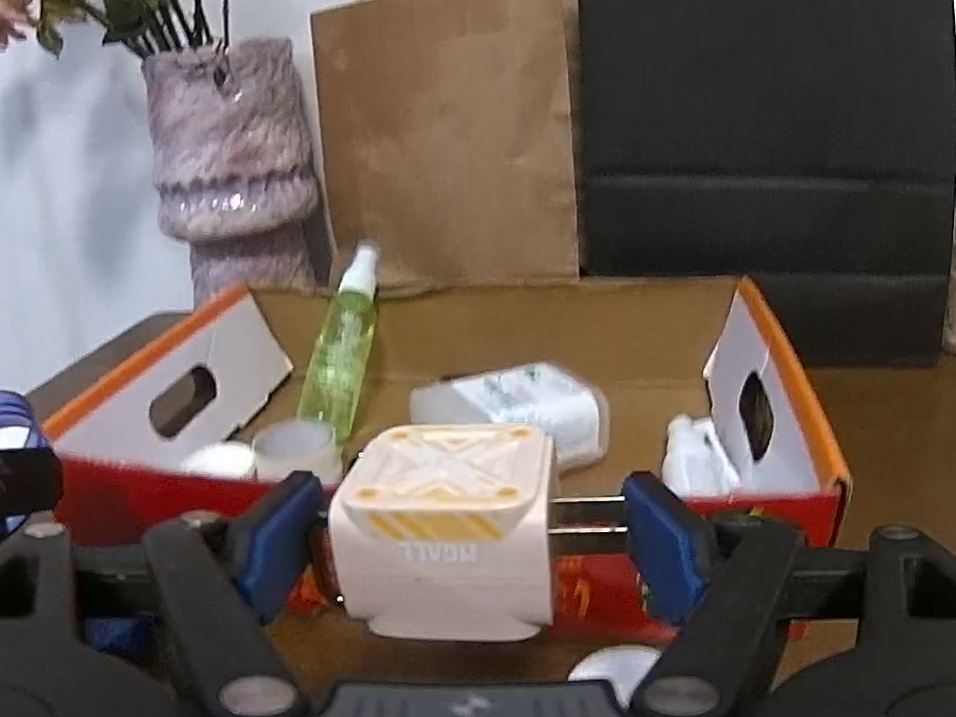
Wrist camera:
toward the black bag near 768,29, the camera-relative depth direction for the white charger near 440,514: farther
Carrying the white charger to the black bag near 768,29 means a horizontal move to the right in the frame.
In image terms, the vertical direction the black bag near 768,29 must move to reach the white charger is down.
